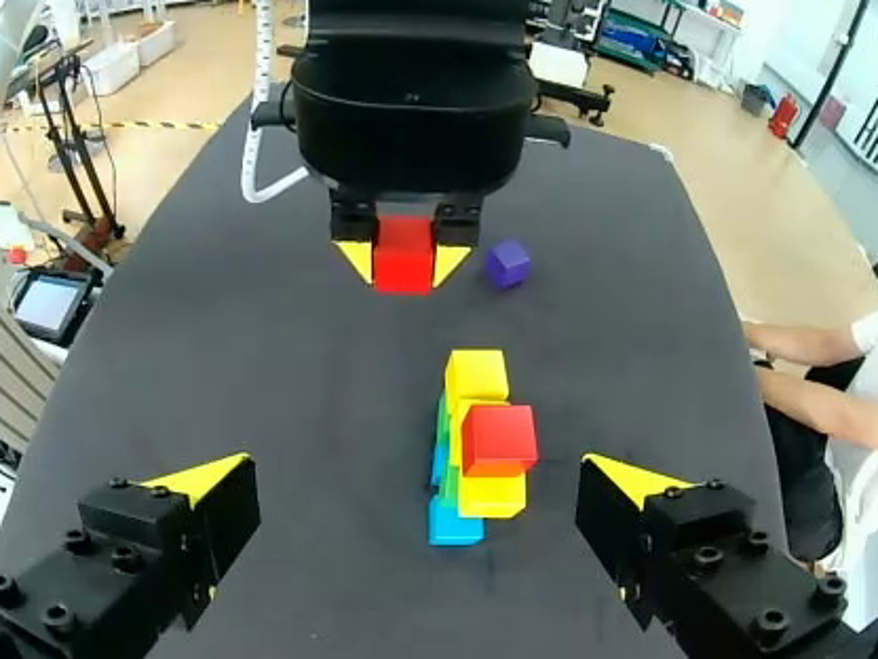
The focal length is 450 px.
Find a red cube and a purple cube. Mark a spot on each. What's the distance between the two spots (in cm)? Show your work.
Red cube: at (497, 431), depth: about 20.4 cm
Purple cube: at (507, 262), depth: about 39.6 cm
Offset in the image plane: about 10.4 cm
Depth offset = 39.6 - 20.4 = 19.2 cm
Total distance = sqrt(offset in the image plane^2 + depth offset^2) = sqrt(10.4^2 + 19.2^2) = 21.8 cm
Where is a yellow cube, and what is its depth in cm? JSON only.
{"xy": [484, 495], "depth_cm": 21.5}
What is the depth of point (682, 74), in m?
3.190
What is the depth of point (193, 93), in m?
1.977
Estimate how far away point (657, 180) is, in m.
0.573
